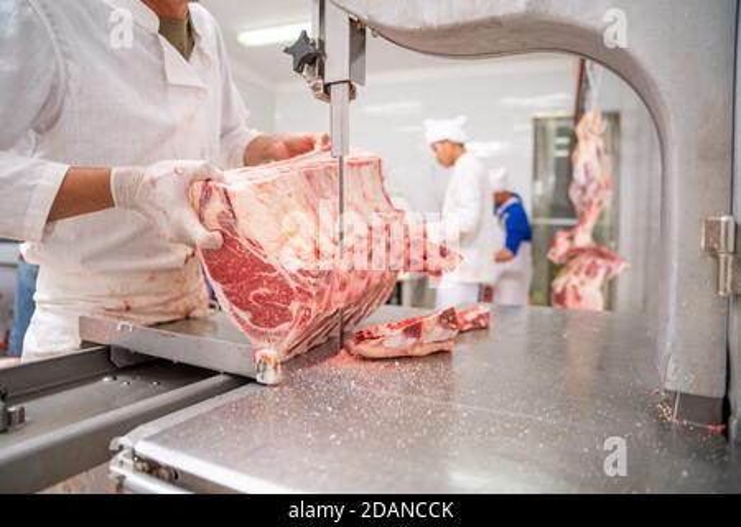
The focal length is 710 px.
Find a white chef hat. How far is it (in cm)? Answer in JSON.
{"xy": [447, 130], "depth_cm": 385.1}
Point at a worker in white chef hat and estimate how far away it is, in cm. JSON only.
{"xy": [461, 211], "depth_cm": 356.0}
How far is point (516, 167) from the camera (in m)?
5.239
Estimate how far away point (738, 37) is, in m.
1.201
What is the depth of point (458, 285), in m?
3.827
